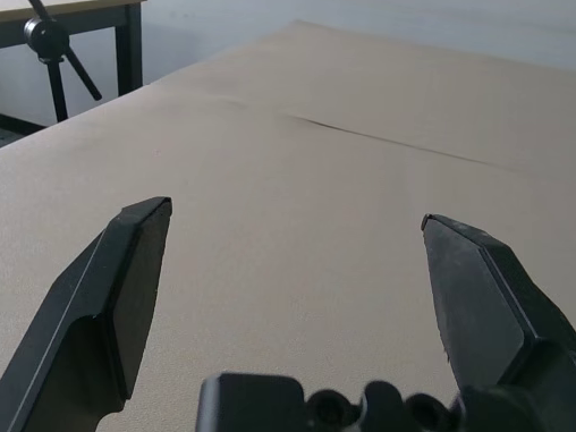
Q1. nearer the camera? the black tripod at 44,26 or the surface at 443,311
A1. the surface at 443,311

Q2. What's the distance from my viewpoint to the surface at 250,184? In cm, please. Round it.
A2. 33 centimeters

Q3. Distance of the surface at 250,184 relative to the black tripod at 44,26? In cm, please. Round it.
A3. 52 centimeters

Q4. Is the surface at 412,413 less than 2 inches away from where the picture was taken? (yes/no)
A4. no

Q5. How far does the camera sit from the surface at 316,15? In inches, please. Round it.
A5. 50 inches

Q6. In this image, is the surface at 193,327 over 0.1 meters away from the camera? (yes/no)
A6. yes

